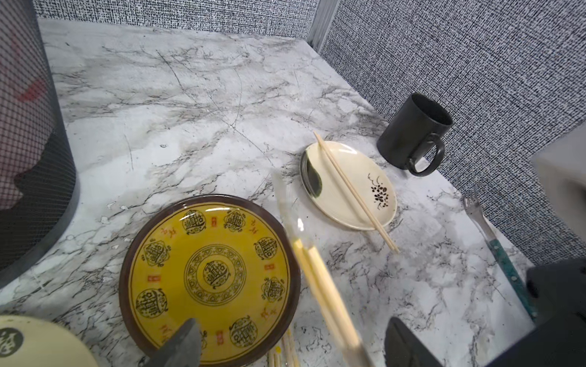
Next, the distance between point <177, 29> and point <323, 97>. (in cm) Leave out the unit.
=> 29.3
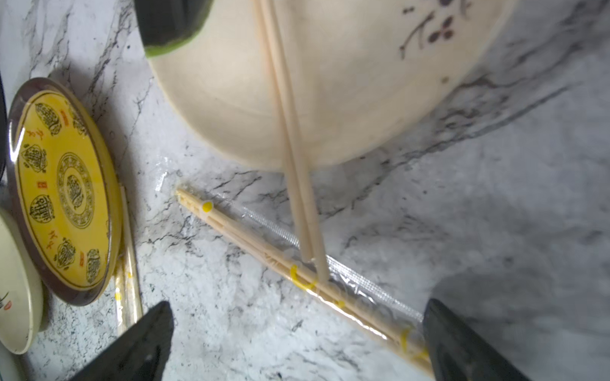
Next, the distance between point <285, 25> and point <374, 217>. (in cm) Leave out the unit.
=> 7.9
